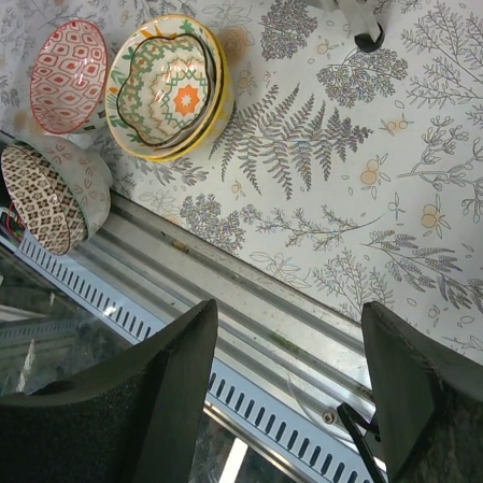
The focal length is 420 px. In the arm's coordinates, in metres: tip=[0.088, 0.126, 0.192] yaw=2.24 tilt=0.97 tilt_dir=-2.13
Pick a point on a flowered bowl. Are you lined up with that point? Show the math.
Flowered bowl: at (71, 66)
Where the gripper would land, going straight down: (400, 258)
Error right in the picture ~ -0.338 m
Error up in the picture ~ 0.201 m
Picture right, in the arm's axes = (cos(yaw), sin(yaw)) = (cos(2.24), sin(2.24)) = (-0.620, 0.784)
Picture up, in the arm's axes = (-sin(yaw), cos(yaw)) = (-0.784, -0.620)
Move = error right * picture right + error up * picture up = -0.338 * (-0.620, 0.784) + 0.201 * (-0.784, -0.620) = (0.052, -0.390) m
New position = tip + move = (0.088, 0.126) + (0.052, -0.390) = (0.140, -0.264) m
Distance to move = sqrt(0.052**2 + (-0.390)**2) = 0.393 m
Lined up (within 0.02 m)? 0.393 >= 0.02, so no
